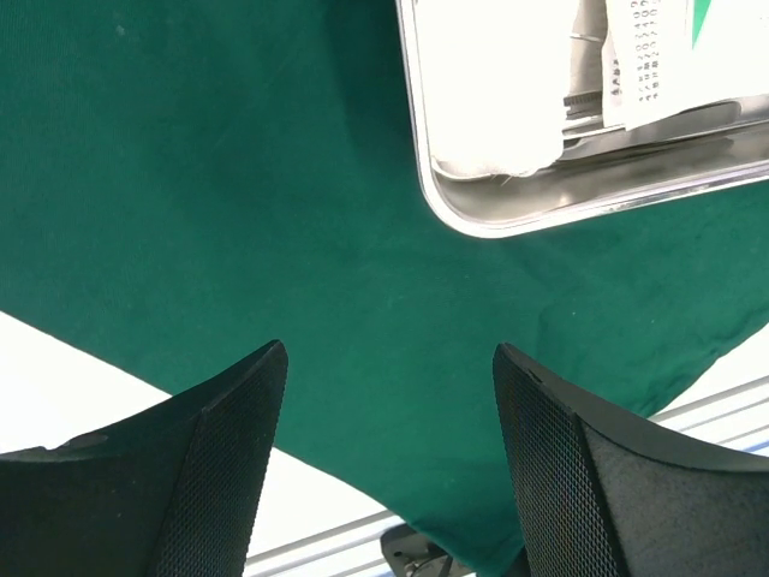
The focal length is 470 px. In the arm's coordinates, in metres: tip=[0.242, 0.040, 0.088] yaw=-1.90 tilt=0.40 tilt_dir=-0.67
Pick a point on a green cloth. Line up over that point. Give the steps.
Green cloth: pixel (212, 198)
Going straight down, the gripper lands at: (366, 256)
Gap right in the image ≈ -0.064 m
Gap up in the image ≈ 0.031 m
Image right, in the arm's axes = (cos(yaw), sin(yaw)) = (cos(-1.90), sin(-1.90)) = (-0.323, -0.946)
Image up, in the arm's axes = (-sin(yaw), cos(yaw)) = (0.946, -0.323)
Move = gap right × image right + gap up × image up = -0.064 × (-0.323, -0.946) + 0.031 × (0.946, -0.323) = (0.050, 0.051) m
New position = tip + move = (0.242, 0.040) + (0.050, 0.051) = (0.292, 0.091) m
Length of the move = √(0.050² + 0.051²) = 0.071 m
Lined up before moving (within 0.02 m)? 0.071 ≥ 0.02, so no
